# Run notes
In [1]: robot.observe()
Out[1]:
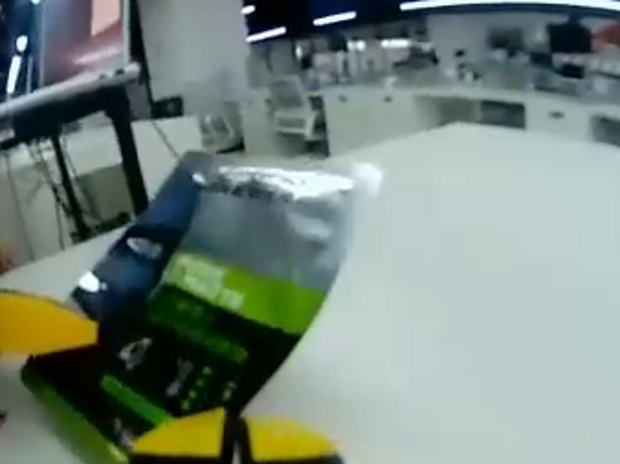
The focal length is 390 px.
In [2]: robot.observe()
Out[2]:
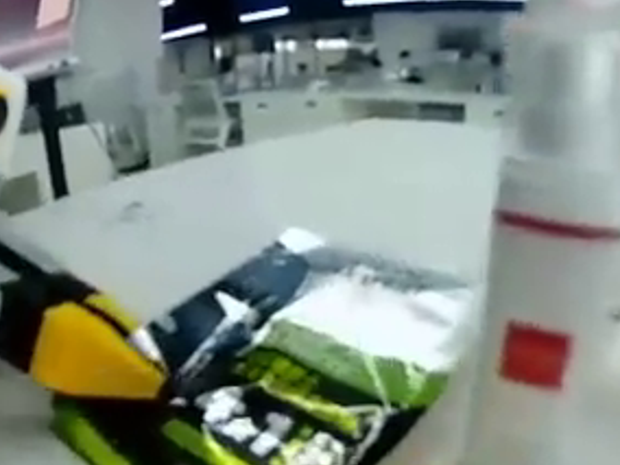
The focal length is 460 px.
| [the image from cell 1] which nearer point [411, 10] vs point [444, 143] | Point [444, 143] |
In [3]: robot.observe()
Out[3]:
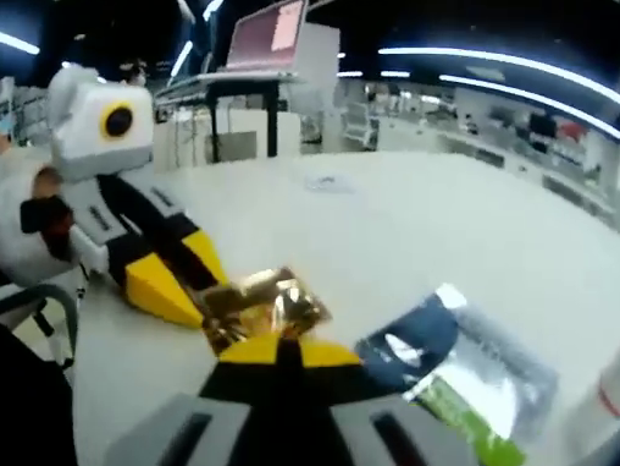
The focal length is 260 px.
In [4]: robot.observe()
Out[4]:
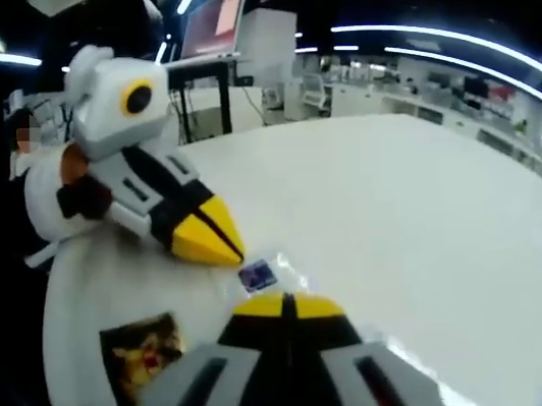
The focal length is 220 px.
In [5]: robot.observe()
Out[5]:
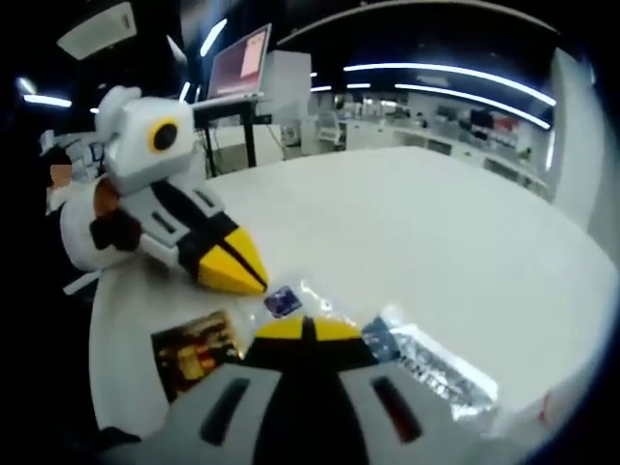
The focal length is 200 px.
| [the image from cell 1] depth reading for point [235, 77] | 434 cm |
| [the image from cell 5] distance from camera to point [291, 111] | 396 cm |
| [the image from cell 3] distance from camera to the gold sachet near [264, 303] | 14 cm |
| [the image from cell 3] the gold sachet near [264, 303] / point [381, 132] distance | 314 cm |
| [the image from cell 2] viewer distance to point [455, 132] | 86 cm |
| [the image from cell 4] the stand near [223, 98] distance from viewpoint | 66 cm |
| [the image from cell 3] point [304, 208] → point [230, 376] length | 23 cm |
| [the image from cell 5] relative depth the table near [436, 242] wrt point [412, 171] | -24 cm |
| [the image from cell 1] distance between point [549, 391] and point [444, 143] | 58 cm |
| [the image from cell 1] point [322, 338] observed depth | 20 cm |
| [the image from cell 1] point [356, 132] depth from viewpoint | 285 cm |
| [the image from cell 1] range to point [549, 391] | 15 cm |
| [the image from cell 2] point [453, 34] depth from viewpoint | 496 cm |
